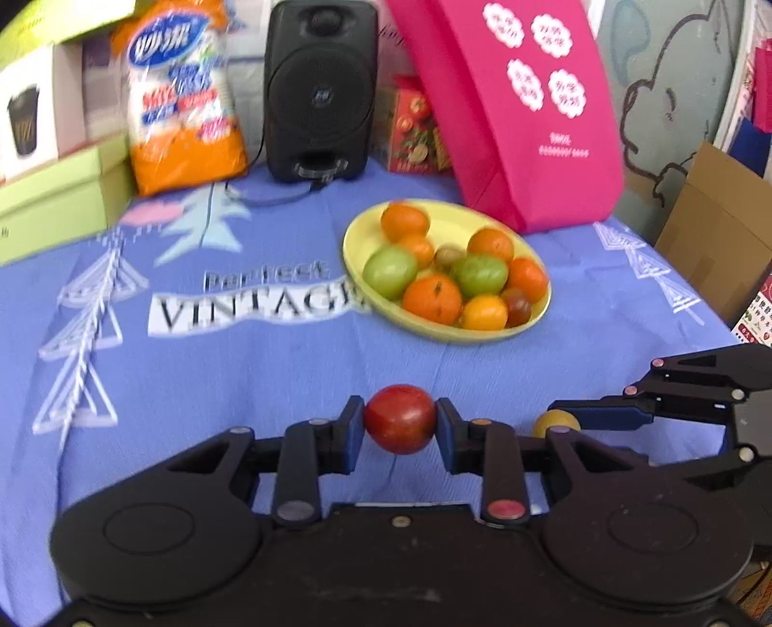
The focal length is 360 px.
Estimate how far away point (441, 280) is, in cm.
24.6
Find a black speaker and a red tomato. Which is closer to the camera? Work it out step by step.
Black speaker: at (320, 91), depth ~ 32.3 cm
Red tomato: at (400, 418), depth ~ 13.6 cm
Compare the depths: 13.6 < 32.3
Closer: red tomato
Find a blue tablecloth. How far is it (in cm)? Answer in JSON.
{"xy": [241, 386], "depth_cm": 19.4}
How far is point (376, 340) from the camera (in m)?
0.24
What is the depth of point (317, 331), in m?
0.24
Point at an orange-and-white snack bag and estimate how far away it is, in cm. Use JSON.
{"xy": [180, 97], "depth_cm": 29.3}
